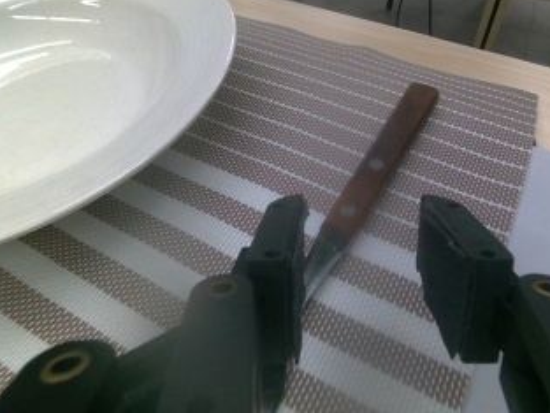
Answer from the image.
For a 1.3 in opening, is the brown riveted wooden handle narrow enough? Yes.
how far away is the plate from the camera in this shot About 8.2 in.
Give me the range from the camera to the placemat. About 5.6 in.
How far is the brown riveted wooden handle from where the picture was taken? About 5.9 in.
